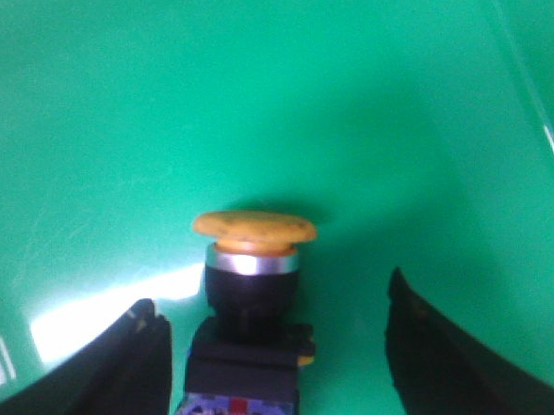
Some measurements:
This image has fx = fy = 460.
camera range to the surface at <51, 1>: 15.6 cm.
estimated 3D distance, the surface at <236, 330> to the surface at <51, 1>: 12.6 cm.
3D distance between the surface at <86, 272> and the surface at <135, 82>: 6.6 cm.
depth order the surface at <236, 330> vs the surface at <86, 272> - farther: The surface at <86, 272>.
